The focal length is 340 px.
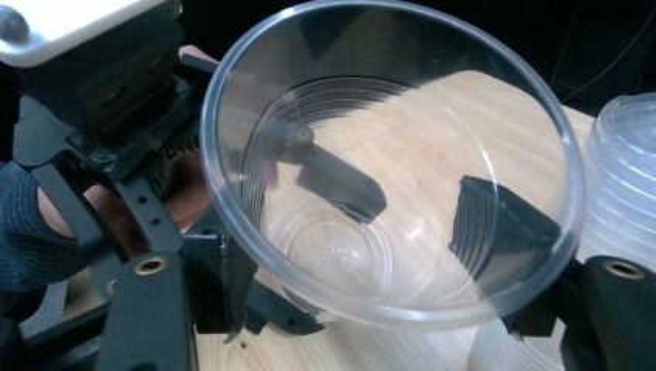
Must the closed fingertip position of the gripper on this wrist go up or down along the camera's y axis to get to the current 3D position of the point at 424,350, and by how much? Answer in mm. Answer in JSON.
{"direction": "down", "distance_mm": 108}

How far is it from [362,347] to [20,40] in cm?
23.9

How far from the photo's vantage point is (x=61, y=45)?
97 millimetres

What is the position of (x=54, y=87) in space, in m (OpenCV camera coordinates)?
(-0.084, -0.030, 0.102)

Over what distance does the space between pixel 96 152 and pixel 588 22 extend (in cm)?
143.6

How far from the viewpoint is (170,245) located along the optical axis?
0.391ft

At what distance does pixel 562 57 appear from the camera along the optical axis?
1176mm

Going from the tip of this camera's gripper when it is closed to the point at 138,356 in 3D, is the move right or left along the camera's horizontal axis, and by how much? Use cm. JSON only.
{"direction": "left", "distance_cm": 3.7}

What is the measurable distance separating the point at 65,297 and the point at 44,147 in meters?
0.257

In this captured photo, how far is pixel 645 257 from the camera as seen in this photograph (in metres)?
0.098

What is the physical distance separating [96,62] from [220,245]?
0.257 ft

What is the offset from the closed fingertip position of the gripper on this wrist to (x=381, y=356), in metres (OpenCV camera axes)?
(0.028, 0.112, 0.119)

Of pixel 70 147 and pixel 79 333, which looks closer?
pixel 79 333

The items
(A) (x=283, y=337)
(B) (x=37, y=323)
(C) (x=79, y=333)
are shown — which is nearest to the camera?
(C) (x=79, y=333)

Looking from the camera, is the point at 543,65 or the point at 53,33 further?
the point at 543,65

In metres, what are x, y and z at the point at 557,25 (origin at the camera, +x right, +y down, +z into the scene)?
(0.785, -0.545, 1.137)

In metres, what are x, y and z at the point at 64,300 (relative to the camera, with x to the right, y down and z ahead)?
(-0.236, 0.104, 0.299)

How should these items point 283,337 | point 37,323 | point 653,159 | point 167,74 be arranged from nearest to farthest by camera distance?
point 653,159
point 167,74
point 283,337
point 37,323

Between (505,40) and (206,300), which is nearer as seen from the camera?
(206,300)

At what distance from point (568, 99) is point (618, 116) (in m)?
1.421

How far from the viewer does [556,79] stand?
122.4 centimetres

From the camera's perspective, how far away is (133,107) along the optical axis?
13.0 centimetres

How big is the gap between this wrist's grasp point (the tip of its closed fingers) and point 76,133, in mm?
102

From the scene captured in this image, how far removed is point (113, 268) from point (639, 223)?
16.0 centimetres

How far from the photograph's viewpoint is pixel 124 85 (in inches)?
4.61

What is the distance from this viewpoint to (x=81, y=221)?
11.0cm

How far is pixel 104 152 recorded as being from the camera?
0.118 meters
